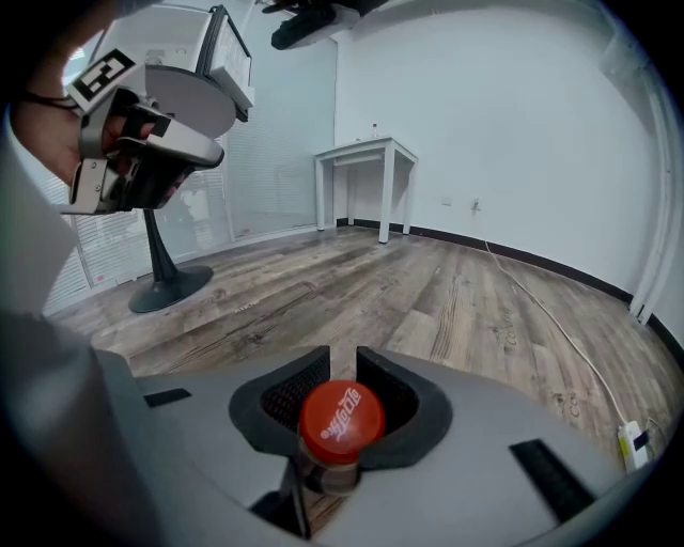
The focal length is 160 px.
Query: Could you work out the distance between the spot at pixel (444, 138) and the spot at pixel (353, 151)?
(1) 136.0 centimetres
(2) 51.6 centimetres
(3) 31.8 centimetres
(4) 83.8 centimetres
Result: (4) 83.8 centimetres
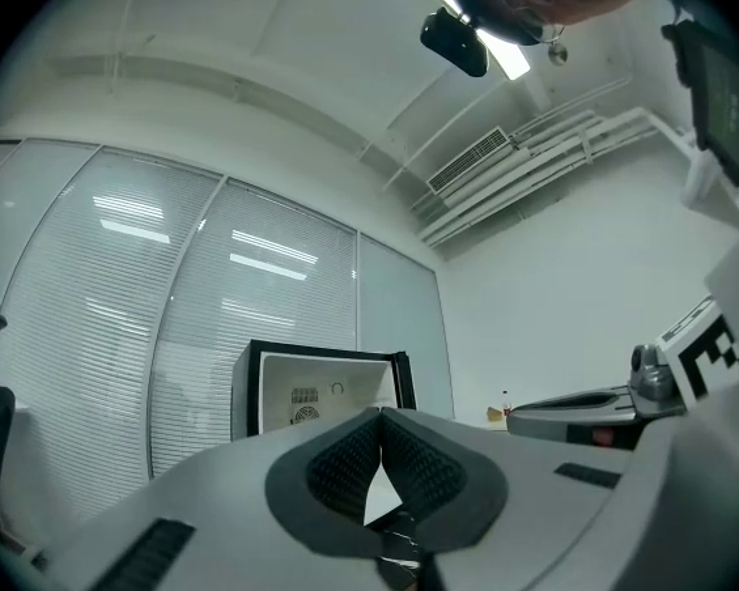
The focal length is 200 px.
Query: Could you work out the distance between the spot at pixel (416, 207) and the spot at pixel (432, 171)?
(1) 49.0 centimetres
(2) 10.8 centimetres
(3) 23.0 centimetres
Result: (1) 49.0 centimetres
